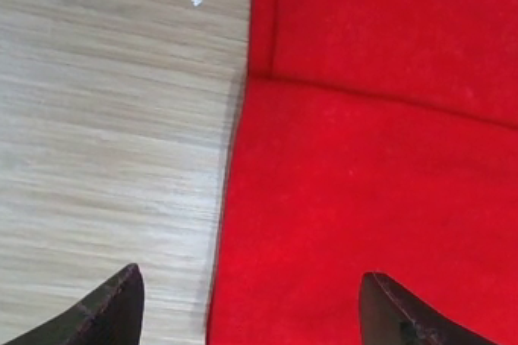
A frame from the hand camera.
Question: Please report the left/right offset of the red cloth seen at (499, 113) from the gripper. In millimetres, please.
Answer: 105 right

Question: Depth reading at the red cloth seen at (499, 113)? In millimetres, please. Just the number.
Answer: 260

